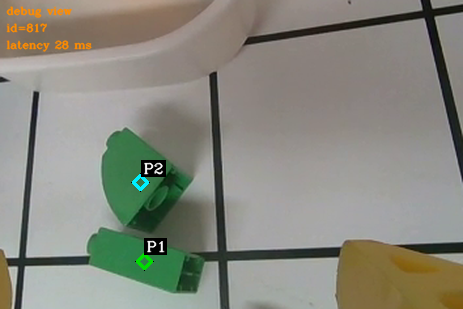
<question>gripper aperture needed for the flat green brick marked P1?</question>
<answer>1.6 centimeters</answer>
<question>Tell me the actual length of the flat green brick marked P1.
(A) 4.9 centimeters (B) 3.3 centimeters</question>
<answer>A</answer>
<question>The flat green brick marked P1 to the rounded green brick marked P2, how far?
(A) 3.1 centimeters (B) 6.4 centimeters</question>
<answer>A</answer>
